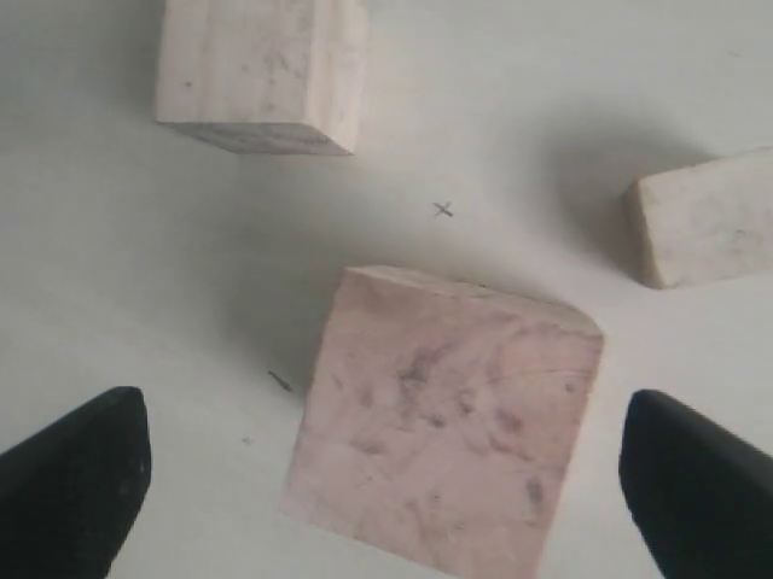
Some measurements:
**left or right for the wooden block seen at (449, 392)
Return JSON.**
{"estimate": "right"}

